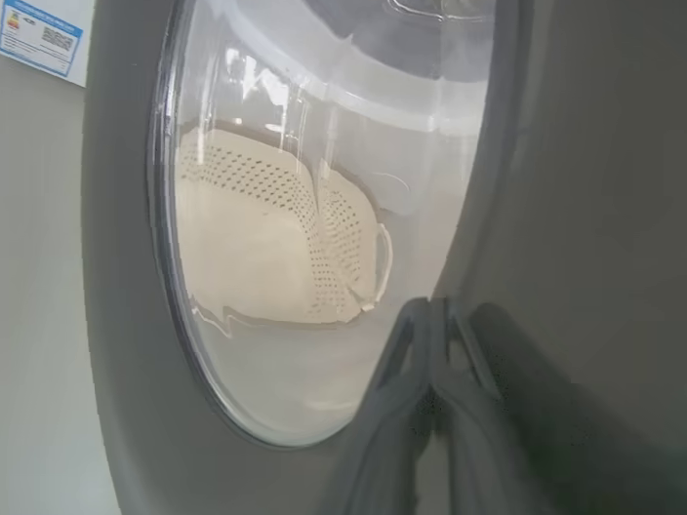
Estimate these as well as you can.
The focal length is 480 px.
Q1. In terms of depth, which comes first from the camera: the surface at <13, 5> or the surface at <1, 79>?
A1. The surface at <13, 5>

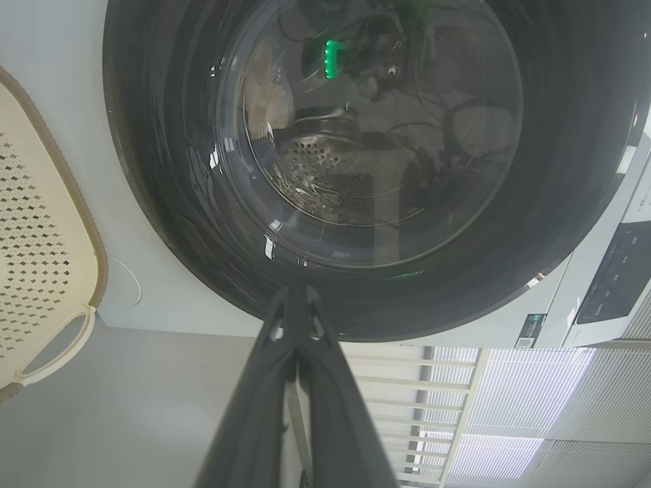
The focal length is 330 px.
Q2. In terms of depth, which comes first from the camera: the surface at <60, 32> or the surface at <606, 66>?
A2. The surface at <606, 66>

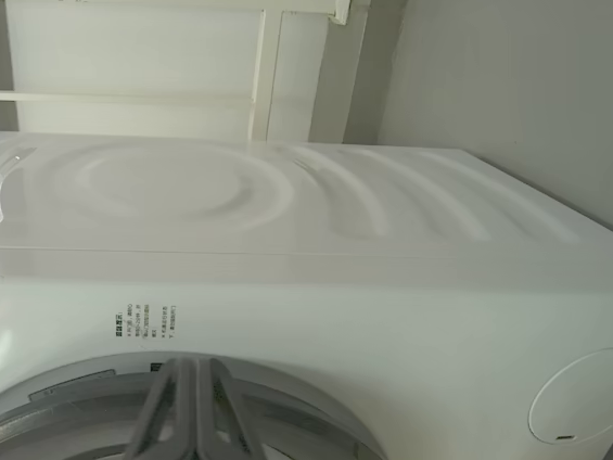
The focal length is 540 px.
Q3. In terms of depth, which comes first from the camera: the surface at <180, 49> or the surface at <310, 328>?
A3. The surface at <310, 328>

